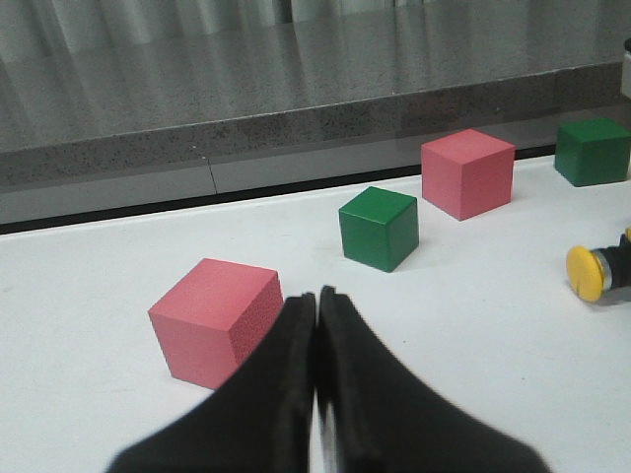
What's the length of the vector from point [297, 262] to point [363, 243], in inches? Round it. Just about 3 inches.
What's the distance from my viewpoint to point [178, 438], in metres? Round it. Point [178, 438] sits about 0.06 metres away.
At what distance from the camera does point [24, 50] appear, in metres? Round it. Somewhere near 1.08 metres.
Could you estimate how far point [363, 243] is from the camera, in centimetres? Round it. I'd estimate 40 centimetres.
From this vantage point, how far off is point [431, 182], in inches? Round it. 19 inches, roughly.
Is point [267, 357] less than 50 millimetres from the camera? nope
